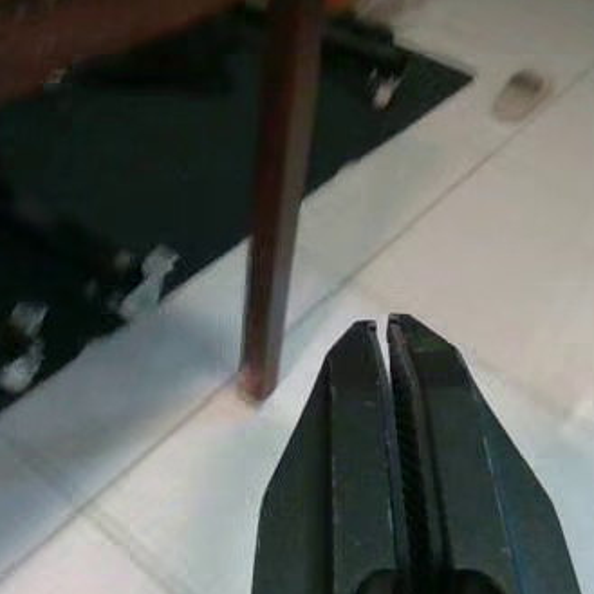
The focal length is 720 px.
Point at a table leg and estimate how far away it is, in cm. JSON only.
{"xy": [297, 4], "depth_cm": 61.5}
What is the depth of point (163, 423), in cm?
97.6
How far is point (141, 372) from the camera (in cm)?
103.6
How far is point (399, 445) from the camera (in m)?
0.082
